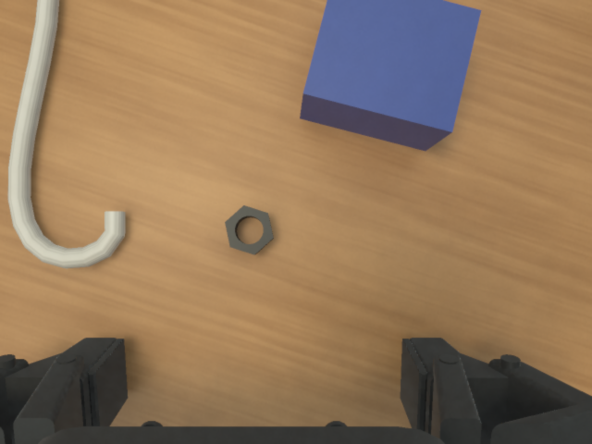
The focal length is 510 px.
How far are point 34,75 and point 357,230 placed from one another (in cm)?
10.6

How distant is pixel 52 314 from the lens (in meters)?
0.150

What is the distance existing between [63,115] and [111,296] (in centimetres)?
5.7

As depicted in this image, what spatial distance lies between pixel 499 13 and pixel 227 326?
129 mm

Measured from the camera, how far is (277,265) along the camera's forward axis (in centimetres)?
15.3

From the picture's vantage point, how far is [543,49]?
15.9cm

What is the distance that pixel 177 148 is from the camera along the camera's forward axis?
0.154 metres

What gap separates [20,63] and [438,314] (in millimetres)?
149

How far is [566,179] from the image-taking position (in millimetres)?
157

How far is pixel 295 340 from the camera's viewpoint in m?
0.152

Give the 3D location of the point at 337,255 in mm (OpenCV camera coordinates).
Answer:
(13, 10, 154)

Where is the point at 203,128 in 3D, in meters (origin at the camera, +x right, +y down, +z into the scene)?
(-0.028, -0.029, 0.155)

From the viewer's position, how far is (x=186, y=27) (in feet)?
0.513

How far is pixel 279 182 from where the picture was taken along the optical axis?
15.4 centimetres
